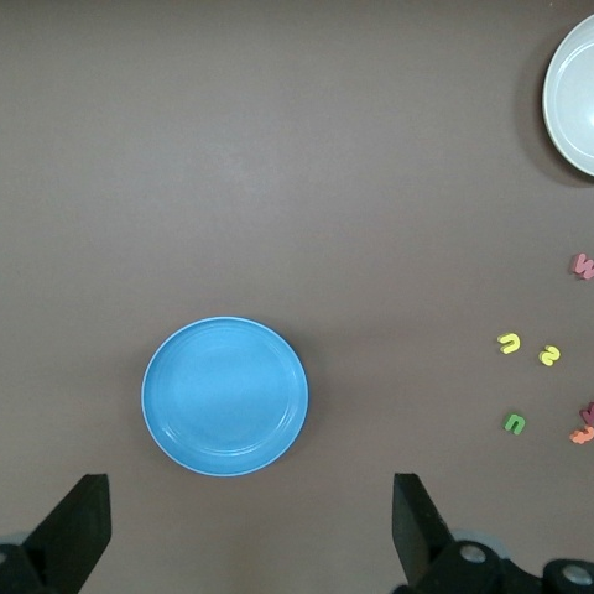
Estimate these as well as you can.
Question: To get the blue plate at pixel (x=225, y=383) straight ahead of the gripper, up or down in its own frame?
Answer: down

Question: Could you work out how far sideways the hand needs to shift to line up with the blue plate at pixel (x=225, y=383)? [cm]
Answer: 6.1 to the left

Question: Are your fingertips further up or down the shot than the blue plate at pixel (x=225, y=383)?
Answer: down

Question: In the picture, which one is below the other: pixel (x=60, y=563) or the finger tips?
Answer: pixel (x=60, y=563)

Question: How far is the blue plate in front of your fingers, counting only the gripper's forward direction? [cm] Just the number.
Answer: 42.1

